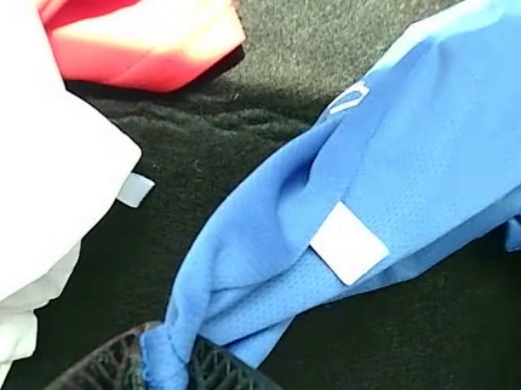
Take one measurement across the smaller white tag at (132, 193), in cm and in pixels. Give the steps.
Actual size ≈ 1.4 cm
Edge pixels: (127, 204), (143, 176)
Size in pixels = √((143 − 127)² + (204 − 176)²) = 32 px
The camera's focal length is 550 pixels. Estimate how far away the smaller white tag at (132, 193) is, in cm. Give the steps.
Depth = focal length × actual size / size in pixels = 550 × 1.4 / 32 = 24.1 cm
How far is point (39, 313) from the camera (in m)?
0.24
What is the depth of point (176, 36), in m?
0.19
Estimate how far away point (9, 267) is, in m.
0.18
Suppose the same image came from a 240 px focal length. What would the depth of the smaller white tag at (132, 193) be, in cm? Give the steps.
Depth = focal length × actual size / size in pixels = 240 × 1.4 / 32 = 10.5 cm
